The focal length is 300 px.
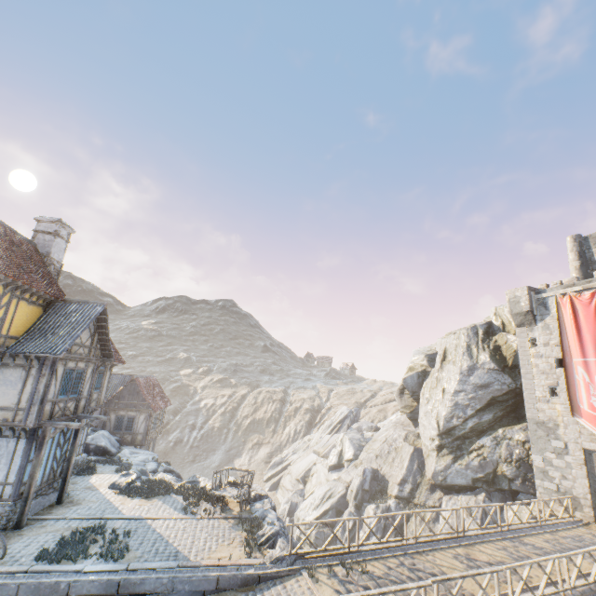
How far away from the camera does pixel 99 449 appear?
2250 centimetres

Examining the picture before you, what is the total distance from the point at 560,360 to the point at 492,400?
19.4ft

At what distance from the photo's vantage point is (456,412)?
25.9 m

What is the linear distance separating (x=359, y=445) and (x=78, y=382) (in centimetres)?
3276

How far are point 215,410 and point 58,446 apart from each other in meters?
49.2

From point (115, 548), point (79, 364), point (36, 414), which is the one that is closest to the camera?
point (115, 548)

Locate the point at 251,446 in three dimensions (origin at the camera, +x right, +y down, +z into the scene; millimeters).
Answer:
(-7981, 25716, 51594)

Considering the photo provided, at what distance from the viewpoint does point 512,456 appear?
22.6 m

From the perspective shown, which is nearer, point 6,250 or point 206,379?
point 6,250

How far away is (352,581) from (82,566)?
9.22m

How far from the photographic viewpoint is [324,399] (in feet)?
227

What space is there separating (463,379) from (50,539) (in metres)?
28.4

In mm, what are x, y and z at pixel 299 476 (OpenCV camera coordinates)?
(187, 23844, 39844)

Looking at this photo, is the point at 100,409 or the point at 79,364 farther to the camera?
the point at 100,409

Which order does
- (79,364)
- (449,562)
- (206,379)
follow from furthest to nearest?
(206,379)
(79,364)
(449,562)

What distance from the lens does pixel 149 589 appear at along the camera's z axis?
983 cm

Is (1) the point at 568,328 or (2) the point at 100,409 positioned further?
(2) the point at 100,409

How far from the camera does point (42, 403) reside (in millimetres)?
13164

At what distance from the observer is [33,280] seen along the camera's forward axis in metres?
14.1

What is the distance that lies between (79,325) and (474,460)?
96.5 feet

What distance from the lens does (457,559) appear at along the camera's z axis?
1237 centimetres

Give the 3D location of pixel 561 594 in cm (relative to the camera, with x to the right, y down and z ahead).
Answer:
(925, 1043, 1048)

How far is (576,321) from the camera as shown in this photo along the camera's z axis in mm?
19172
